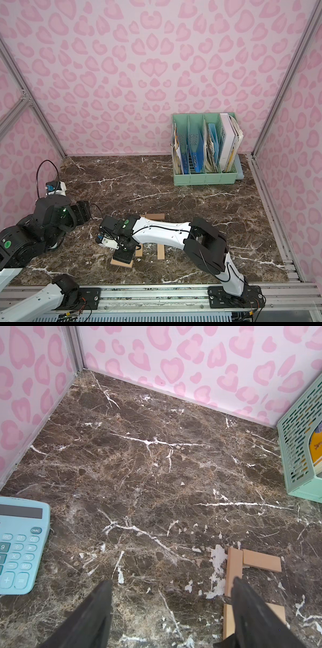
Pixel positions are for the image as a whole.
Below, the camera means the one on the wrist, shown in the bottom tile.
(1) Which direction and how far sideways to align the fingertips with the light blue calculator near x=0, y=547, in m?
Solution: 0.286 meters left
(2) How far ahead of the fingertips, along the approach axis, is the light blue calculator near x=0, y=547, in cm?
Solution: 16.3 centimeters
